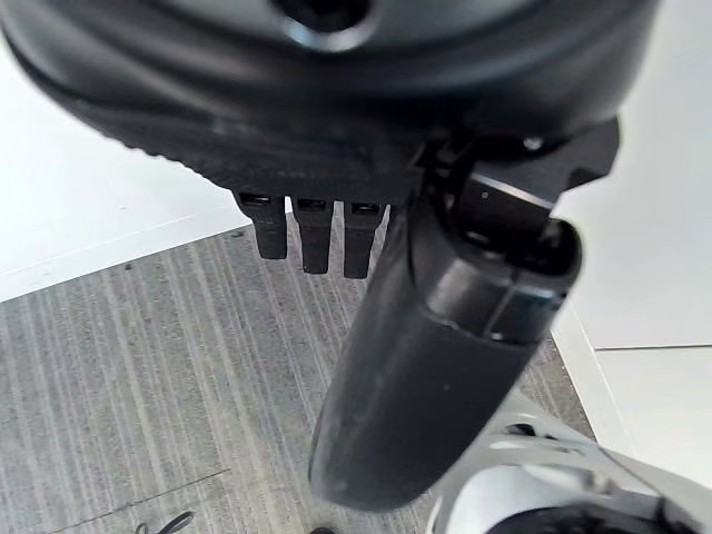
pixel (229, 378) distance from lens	60 centimetres
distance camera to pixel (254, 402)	60 centimetres
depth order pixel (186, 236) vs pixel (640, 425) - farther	pixel (186, 236)
